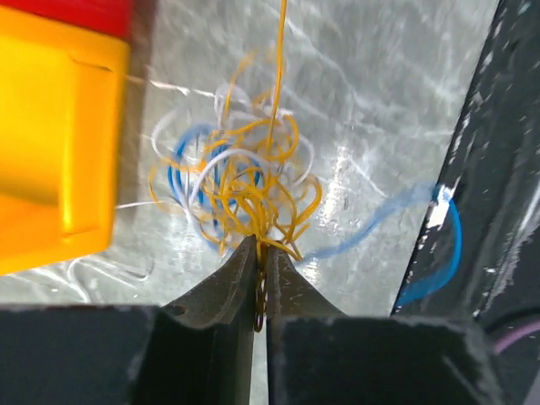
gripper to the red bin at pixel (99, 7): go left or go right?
left
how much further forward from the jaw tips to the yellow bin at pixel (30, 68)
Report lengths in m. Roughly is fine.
around 0.11 meters
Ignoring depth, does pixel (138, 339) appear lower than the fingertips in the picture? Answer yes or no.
yes
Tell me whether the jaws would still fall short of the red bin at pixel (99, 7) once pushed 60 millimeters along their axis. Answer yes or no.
yes
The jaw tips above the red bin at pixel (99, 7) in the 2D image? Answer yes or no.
no
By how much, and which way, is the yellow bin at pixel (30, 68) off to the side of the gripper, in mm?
left by 145 millimeters
